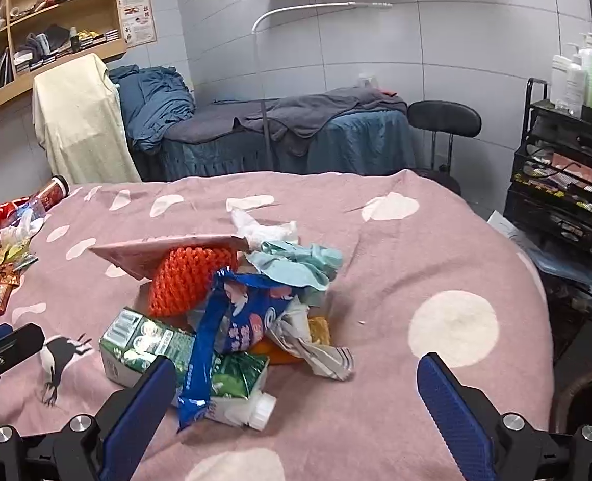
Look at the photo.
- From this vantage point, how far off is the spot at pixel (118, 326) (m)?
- 0.197m
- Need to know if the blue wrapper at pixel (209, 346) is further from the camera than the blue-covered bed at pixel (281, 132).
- No
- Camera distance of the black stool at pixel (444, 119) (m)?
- 1.076m
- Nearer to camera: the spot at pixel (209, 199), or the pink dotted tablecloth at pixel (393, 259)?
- The pink dotted tablecloth at pixel (393, 259)
